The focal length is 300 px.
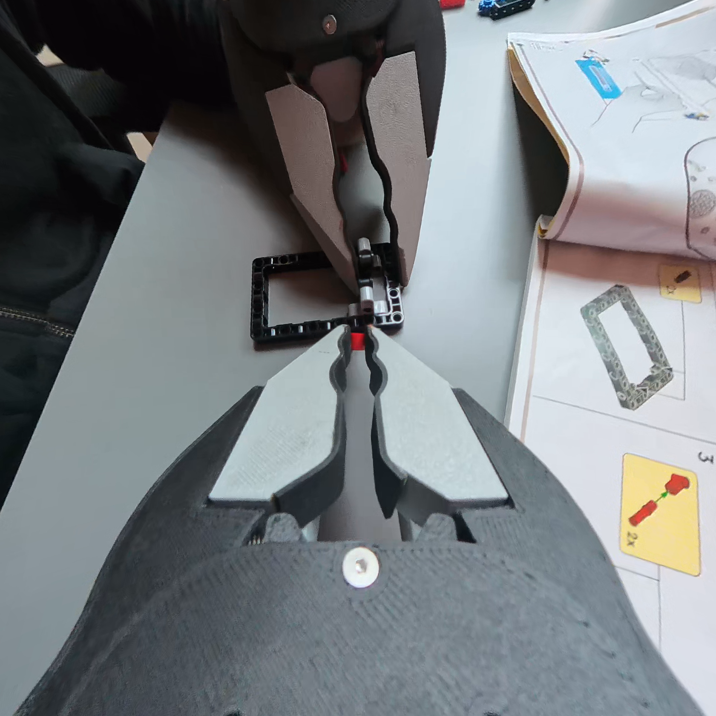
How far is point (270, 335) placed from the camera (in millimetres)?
173

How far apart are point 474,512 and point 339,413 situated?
0.042 meters

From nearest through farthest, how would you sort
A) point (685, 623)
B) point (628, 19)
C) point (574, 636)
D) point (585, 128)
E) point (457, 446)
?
point (574, 636), point (457, 446), point (685, 623), point (585, 128), point (628, 19)

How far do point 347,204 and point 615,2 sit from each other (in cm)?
31.0

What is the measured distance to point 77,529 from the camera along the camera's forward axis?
0.152m

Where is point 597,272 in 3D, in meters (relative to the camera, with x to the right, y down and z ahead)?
(0.137, -0.049, 0.173)

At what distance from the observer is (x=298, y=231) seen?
0.672 feet

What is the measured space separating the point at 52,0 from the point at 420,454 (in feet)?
1.262

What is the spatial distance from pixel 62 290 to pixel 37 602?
17.7 centimetres

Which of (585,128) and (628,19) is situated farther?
(628,19)

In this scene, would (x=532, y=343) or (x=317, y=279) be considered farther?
(x=317, y=279)

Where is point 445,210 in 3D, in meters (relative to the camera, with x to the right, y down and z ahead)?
(0.058, -0.098, 0.201)

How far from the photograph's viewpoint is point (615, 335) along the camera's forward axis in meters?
0.159

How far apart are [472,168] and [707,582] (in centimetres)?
24.9

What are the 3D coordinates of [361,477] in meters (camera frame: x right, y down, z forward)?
(0.002, 0.059, 0.150)

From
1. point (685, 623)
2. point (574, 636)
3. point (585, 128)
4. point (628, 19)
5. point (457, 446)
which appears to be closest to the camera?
point (574, 636)

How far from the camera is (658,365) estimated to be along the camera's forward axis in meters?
0.152

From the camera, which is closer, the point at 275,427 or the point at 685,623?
the point at 275,427

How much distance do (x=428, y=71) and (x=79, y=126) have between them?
0.244 m

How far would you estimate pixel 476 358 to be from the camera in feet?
0.546

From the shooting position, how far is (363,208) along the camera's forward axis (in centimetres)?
20.7

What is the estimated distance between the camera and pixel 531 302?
17.0 centimetres

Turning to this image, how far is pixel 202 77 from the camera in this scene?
237 millimetres
